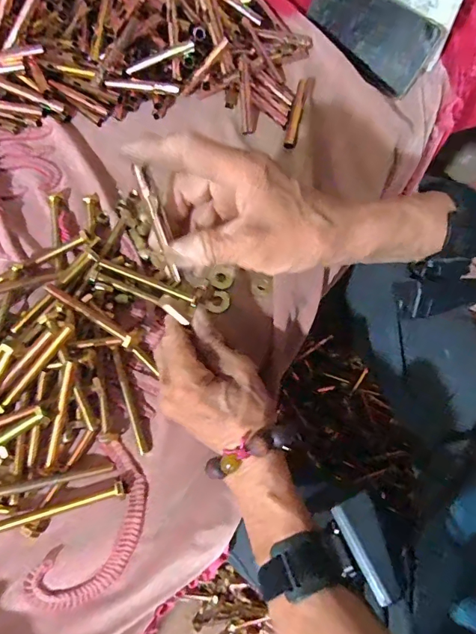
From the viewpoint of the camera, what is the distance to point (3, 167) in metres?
0.485

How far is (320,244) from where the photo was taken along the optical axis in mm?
280

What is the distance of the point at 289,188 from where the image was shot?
0.278 metres

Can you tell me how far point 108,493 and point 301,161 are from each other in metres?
0.380

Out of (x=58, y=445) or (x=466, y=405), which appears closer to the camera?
(x=58, y=445)

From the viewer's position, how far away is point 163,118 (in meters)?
0.504

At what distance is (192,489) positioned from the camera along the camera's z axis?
0.385m

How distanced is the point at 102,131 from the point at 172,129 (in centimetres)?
8.1

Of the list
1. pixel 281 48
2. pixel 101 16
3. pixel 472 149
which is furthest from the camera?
pixel 472 149

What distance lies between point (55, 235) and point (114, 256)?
0.229 ft

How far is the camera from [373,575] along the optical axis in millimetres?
294

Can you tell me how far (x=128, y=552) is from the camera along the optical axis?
0.354 m

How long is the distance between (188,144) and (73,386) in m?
0.217

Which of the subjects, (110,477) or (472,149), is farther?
(472,149)

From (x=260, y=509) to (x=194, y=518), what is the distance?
0.095 metres

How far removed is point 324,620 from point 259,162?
0.294 metres

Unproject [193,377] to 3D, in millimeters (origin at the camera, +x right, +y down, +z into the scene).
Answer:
(-34, 46, 330)

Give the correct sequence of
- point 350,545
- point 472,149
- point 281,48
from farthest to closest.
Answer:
1. point 472,149
2. point 281,48
3. point 350,545

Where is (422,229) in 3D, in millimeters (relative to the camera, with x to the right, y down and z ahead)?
(125, -59, 296)

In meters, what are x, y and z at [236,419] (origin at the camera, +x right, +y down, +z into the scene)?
(-0.001, 0.079, 0.337)

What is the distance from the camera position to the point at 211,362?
0.352 m

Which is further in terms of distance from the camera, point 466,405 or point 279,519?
point 466,405

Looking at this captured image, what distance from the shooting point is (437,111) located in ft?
1.665
